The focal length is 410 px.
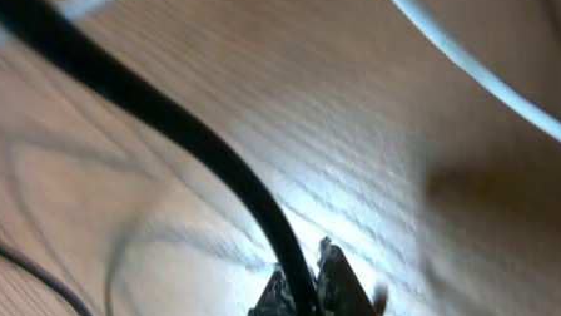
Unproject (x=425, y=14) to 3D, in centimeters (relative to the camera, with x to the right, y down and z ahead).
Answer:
(4.6, -4.6, 12.5)

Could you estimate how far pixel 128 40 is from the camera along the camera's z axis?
182 millimetres

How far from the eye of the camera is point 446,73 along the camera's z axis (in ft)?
0.404

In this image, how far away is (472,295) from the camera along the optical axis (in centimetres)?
12.3

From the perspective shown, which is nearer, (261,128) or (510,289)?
(510,289)

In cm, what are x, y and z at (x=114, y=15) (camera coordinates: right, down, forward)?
(-7.5, -6.4, 18.5)

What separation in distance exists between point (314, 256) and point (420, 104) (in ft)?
0.210

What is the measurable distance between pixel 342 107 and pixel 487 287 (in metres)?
0.073

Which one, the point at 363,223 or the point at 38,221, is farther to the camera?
the point at 38,221

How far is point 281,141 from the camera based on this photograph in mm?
150

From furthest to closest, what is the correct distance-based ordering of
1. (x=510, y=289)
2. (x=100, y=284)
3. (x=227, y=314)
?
(x=100, y=284)
(x=227, y=314)
(x=510, y=289)

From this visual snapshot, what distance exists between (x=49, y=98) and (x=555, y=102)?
0.217 meters

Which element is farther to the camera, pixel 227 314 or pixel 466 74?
pixel 227 314

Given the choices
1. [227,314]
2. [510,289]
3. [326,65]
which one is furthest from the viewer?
[227,314]

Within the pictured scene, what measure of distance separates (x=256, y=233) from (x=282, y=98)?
0.171 feet

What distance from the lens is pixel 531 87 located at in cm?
11.3

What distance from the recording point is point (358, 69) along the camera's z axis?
0.445 ft

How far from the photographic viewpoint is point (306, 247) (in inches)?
5.81

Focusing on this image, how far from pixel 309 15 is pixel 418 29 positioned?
0.039 m

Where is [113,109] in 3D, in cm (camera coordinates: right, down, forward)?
(-7.6, -2.2, 18.8)

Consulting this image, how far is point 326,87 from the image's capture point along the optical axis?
0.141m

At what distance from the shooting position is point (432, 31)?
12.4 centimetres

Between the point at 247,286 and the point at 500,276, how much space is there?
8.9cm
